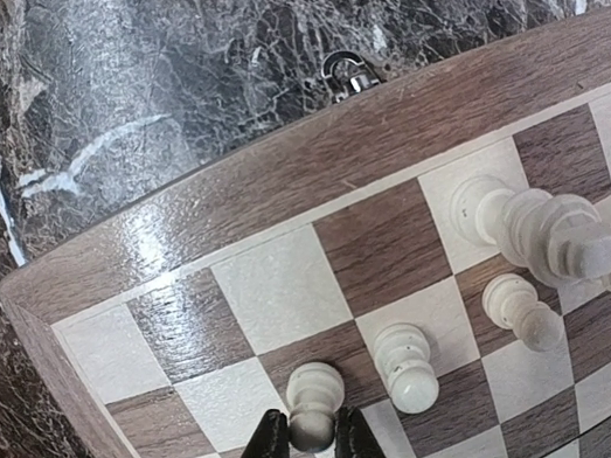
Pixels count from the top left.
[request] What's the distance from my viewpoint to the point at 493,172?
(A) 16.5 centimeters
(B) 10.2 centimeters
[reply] (B)
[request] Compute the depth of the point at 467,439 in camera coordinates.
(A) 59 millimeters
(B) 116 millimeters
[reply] (B)
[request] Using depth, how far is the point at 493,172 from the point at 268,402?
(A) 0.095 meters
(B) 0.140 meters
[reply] (A)
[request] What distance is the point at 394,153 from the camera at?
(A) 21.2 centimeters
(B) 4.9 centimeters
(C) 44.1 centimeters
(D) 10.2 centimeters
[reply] (D)
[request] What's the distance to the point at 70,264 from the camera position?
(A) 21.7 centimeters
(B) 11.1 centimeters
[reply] (B)
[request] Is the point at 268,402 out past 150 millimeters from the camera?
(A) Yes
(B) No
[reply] (B)
